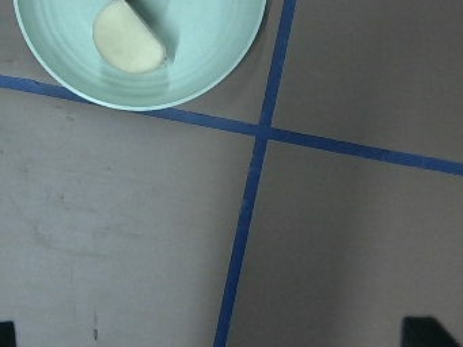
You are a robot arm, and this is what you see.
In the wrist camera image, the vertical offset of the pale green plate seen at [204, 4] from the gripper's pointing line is one hundred five millimetres up.
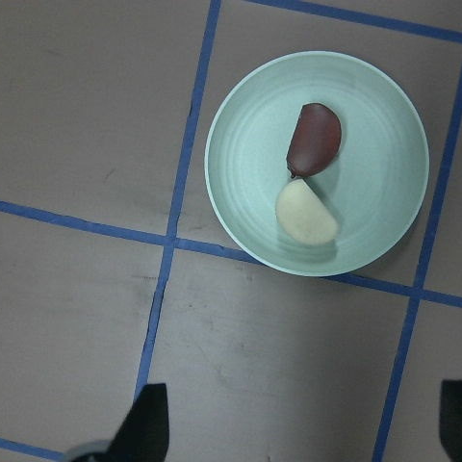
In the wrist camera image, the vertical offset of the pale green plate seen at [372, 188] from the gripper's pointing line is seventy-one millimetres up.
